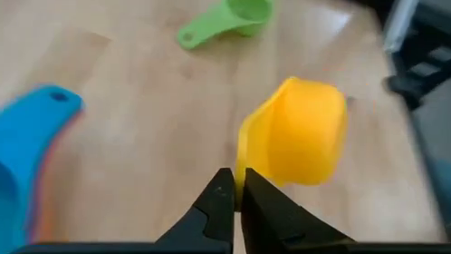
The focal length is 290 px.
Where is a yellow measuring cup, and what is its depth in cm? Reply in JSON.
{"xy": [292, 132], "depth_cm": 15.5}
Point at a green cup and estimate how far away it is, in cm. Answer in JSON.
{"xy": [239, 14], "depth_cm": 36.9}
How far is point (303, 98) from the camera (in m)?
0.160
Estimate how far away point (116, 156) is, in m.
0.240
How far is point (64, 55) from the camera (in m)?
0.283
